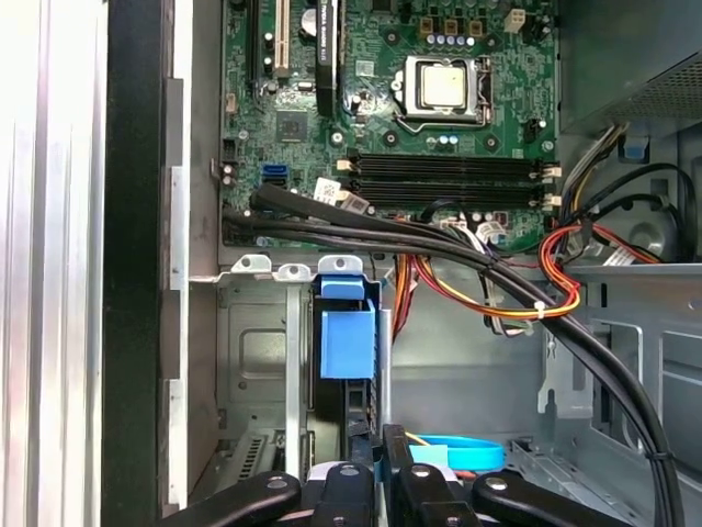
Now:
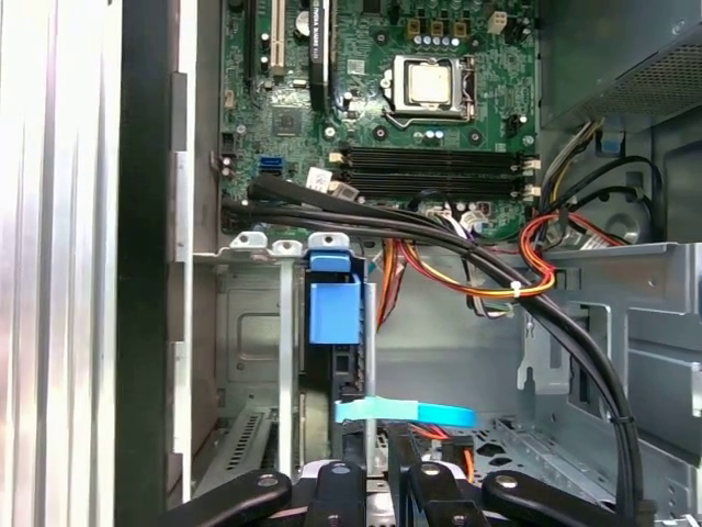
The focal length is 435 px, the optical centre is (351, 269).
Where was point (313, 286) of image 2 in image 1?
[324, 314]
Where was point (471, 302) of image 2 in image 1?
[489, 321]
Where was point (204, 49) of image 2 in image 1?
[204, 51]
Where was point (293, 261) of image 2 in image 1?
[301, 286]
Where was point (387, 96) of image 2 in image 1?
[398, 99]
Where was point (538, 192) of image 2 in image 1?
[558, 202]
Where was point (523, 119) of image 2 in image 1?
[543, 123]
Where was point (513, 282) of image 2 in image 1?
[537, 302]
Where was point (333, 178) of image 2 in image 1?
[342, 187]
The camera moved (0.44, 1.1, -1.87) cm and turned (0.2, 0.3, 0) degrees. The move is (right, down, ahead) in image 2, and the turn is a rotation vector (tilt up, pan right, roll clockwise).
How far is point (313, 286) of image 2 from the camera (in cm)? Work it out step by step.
Same point in image 1: (324, 314)
Lens distortion: small
Without the rotation = (324, 314) rotated by (-0.2, -0.3, 0) degrees = (322, 316)
Disparity in y = 316 - 286 = 30 px
Pixels from centre = 316 - 269 = 47 px
Depth = (focal length * move down - pixels from centre * move ahead) / disparity = (435 * 1.1 - 47 * (-1.87)) / 30 = (478.5 - (-87.89)) / 30 = 566.39 / 30 = 18.9 cm
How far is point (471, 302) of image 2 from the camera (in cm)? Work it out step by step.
Same point in image 1: (489, 321)
Lens distortion: small
Without the rotation = (489, 321) rotated by (-0.2, -0.3, 0) degrees = (487, 322)
Disparity in y = 322 - 302 = 20 px
Pixels from centre = 322 - 269 = 53 px
Depth = (focal length * move down - pixels from centre * move ahead) / disparity = (435 * 1.1 - 53 * (-1.87)) / 20 = (478.5 - (-99.11)) / 20 = 577.61 / 20 = 28.9 cm
